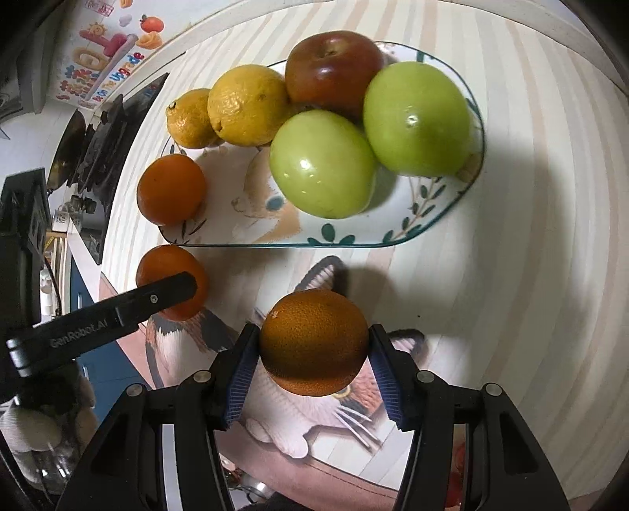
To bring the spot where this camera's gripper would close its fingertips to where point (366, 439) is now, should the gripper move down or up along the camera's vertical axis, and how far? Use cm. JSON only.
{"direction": "down", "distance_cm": 8.3}

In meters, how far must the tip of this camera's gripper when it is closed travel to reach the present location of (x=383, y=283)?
0.050

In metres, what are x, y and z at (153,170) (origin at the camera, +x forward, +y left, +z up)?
(0.152, 0.126, 0.077)

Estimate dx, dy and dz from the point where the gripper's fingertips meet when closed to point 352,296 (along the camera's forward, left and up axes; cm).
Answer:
(1.8, -2.3, 1.9)

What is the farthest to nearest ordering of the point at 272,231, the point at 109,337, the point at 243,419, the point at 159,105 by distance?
the point at 159,105, the point at 243,419, the point at 272,231, the point at 109,337

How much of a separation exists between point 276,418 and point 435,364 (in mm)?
125

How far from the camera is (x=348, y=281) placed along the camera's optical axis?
0.148m

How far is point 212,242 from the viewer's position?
0.159 meters

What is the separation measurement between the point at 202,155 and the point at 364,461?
0.298 m

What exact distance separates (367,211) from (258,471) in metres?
0.247

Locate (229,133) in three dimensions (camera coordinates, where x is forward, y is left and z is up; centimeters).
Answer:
(13.5, 5.4, 8.7)

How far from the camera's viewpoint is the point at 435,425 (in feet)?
0.159

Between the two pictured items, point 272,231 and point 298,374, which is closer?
point 298,374

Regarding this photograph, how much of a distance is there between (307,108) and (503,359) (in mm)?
191

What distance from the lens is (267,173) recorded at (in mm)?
169

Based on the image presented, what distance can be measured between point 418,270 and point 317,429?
132 millimetres

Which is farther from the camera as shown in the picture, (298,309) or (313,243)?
(313,243)

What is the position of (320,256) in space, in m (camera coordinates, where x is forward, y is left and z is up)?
(0.156, -0.005, 0.007)

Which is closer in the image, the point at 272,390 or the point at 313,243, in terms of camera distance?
the point at 313,243

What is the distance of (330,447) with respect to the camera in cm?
14.5

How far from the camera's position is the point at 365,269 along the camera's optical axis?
144mm

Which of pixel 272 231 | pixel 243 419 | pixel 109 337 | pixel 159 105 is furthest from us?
pixel 159 105

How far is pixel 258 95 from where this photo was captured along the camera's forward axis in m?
0.118

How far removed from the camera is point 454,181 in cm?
10.3

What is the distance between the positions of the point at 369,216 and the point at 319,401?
0.413 ft

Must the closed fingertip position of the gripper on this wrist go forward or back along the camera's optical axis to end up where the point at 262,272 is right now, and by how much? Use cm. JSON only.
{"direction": "forward", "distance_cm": 4.5}

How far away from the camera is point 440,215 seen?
0.101 meters
